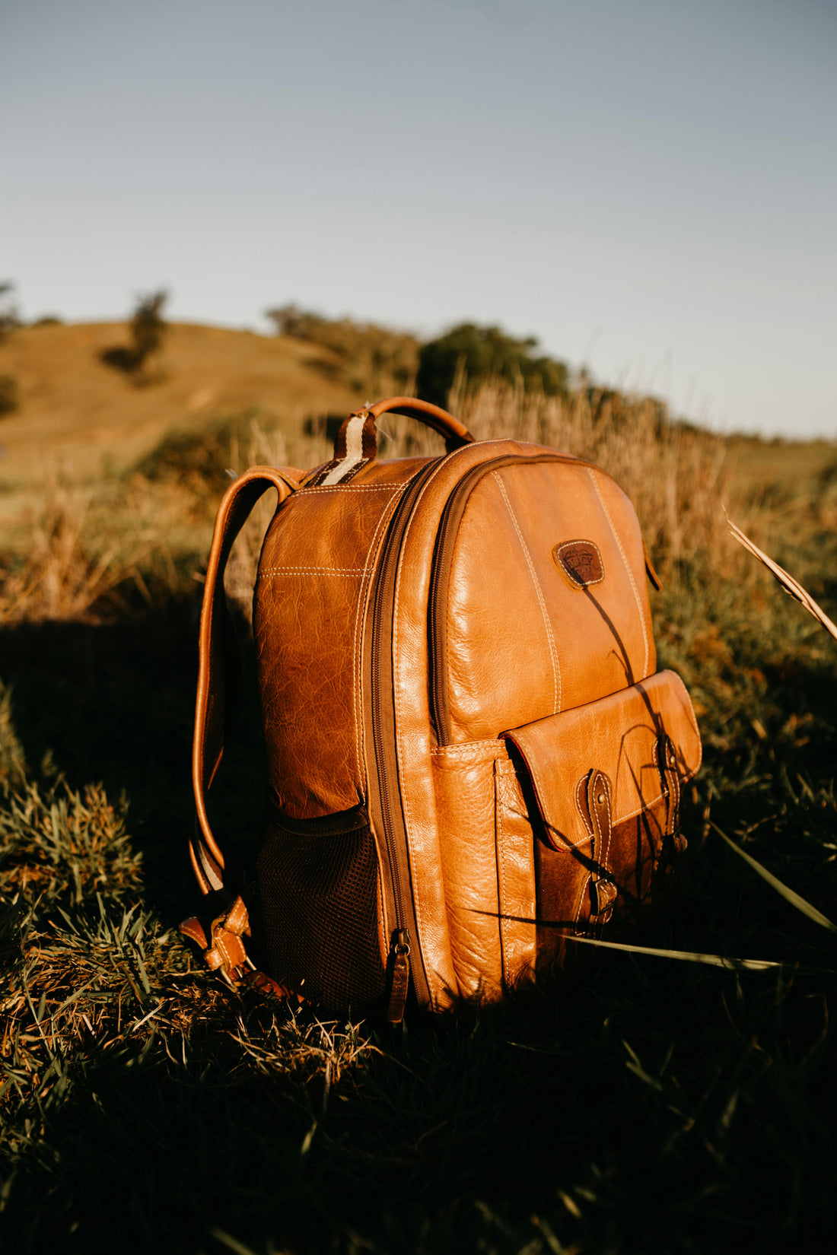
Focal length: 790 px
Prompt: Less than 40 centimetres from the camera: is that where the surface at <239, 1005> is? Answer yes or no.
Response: No

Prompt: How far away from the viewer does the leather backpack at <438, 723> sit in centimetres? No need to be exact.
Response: 52 centimetres

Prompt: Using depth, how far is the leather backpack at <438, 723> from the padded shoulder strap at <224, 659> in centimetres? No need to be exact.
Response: 23 centimetres

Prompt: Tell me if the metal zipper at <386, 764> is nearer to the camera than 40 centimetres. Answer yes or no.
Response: No

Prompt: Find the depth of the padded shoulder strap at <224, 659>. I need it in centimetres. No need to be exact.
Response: 66 centimetres

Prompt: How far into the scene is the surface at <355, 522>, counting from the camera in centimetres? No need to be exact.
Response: 55 centimetres

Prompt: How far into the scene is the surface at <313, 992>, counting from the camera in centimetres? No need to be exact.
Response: 56 centimetres

